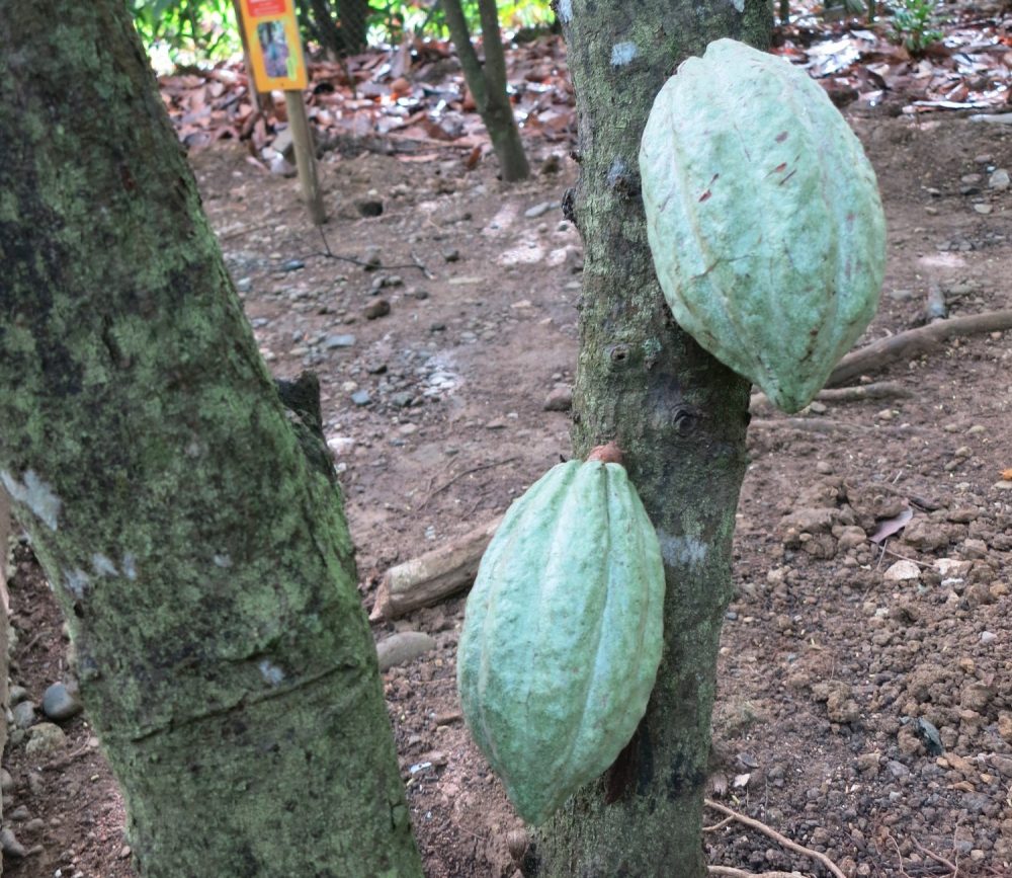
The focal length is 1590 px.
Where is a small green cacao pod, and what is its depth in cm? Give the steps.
Position in the image: (761, 219)
Edge pixels: (715, 43), (810, 401)
Apparent span = sqrt((810 - 715)^2 + (401 - 43)^2) = 370 px
True span ≈ 18.0 cm
Depth = focal length * true span / apparent span = 1590 * 18.0 / 370 = 77.4 cm
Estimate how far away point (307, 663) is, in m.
0.785
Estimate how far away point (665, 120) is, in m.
0.789
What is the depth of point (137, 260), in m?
0.744
